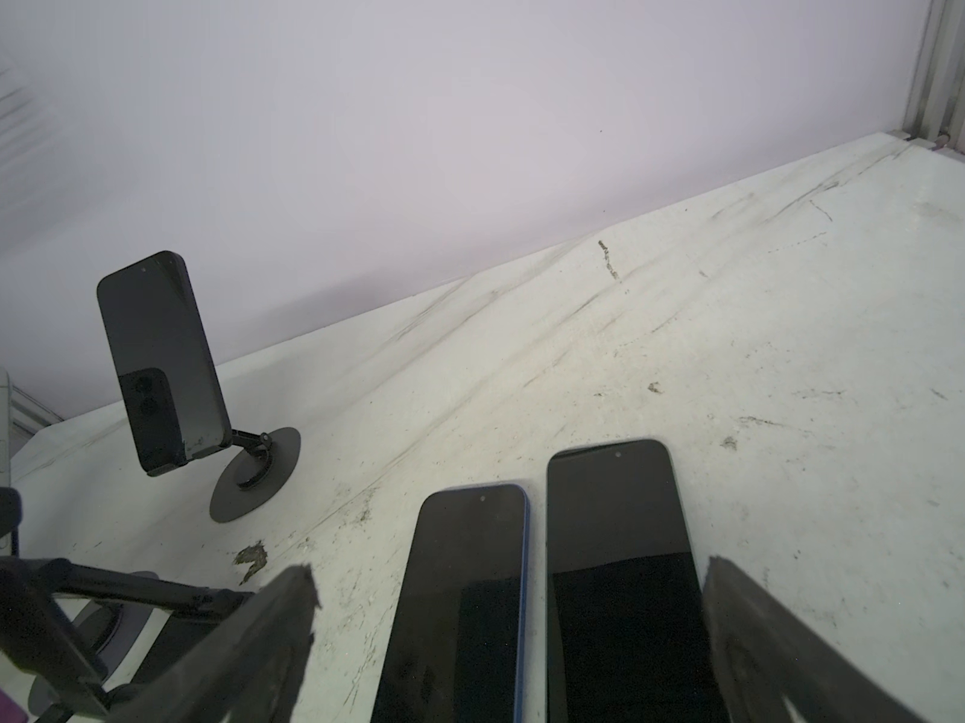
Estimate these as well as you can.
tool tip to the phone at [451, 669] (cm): 13.4
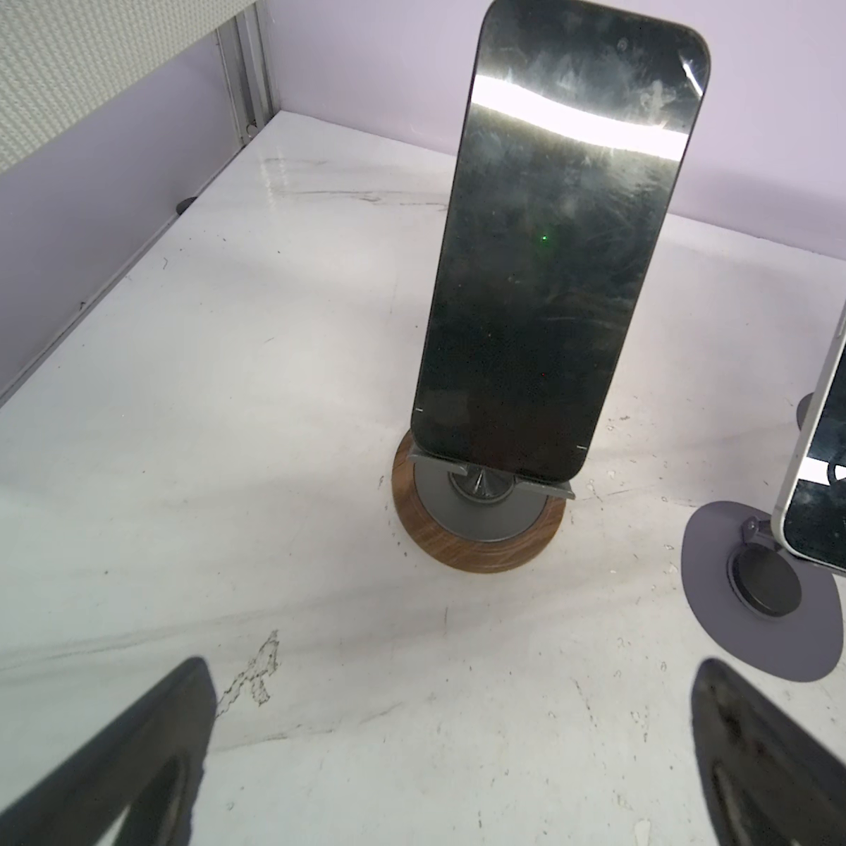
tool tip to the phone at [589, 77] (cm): 16.3
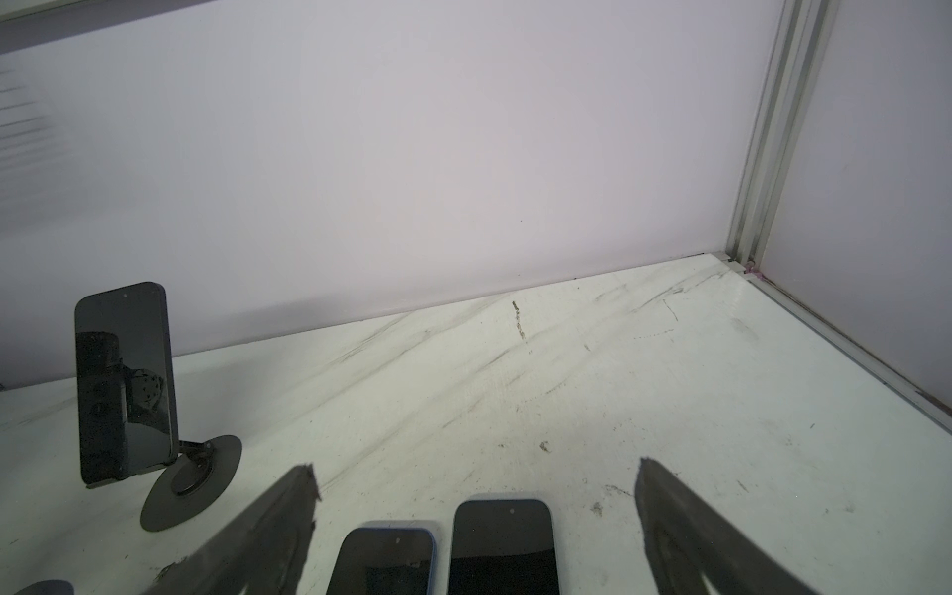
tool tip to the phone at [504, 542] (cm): 17.4
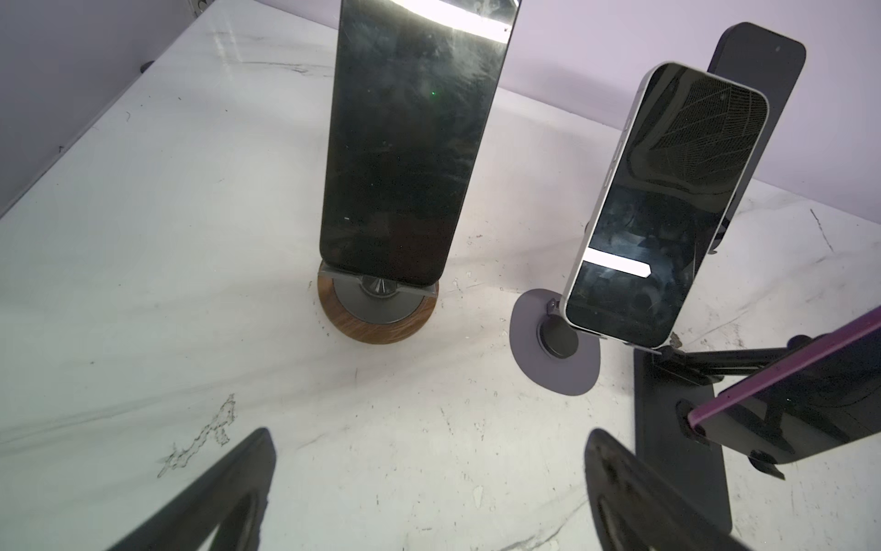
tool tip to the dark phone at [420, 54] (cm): 14.4
